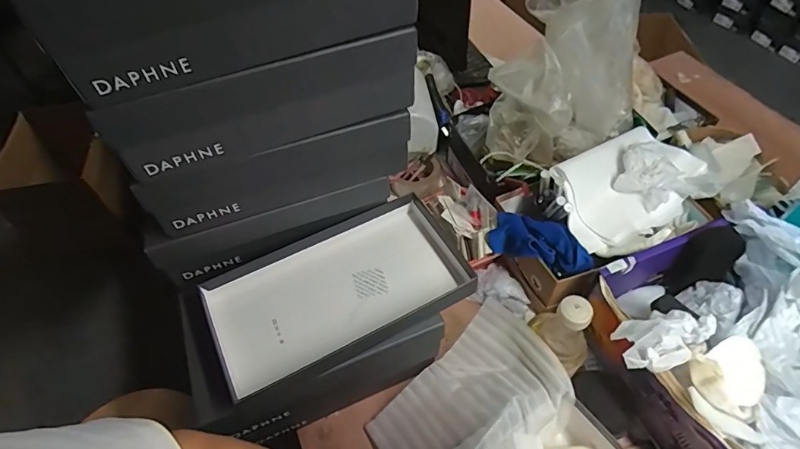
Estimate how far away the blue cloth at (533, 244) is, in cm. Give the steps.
Endpoints: (492, 230), (594, 267)
Physical size: about 17.2 cm
Size in the image = sqrt((594 - 492)^2 + (267 - 230)^2) = 109 px
Focal length: about 460 px
Depth = focal length * physical size / size in the image = 460 * 17.2 / 109 = 72.6 cm
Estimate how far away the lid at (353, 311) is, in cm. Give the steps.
Endpoints: (217, 351), (457, 246)
Physical size: about 32.4 cm
Size in the image = sqrt((457 - 217)^2 + (351 - 246)^2) = 262 px
Depth = focal length * physical size / size in the image = 460 * 32.4 / 262 = 56.9 cm
